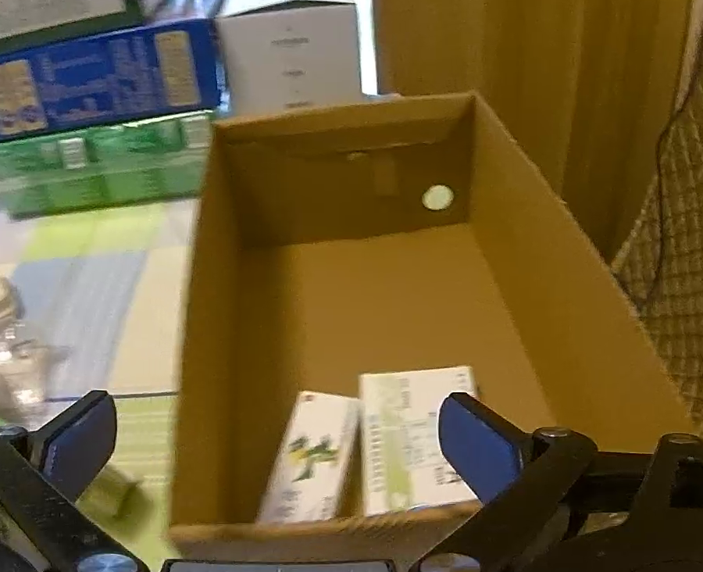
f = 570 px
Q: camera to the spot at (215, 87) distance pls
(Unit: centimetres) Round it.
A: 51 centimetres.
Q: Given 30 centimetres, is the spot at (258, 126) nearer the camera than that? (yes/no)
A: No.
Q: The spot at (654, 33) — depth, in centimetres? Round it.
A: 73 centimetres.
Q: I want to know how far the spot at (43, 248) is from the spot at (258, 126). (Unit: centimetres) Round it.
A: 27 centimetres.
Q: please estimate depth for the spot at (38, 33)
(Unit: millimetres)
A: 451 millimetres.
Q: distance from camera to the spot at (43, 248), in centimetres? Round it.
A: 53 centimetres.
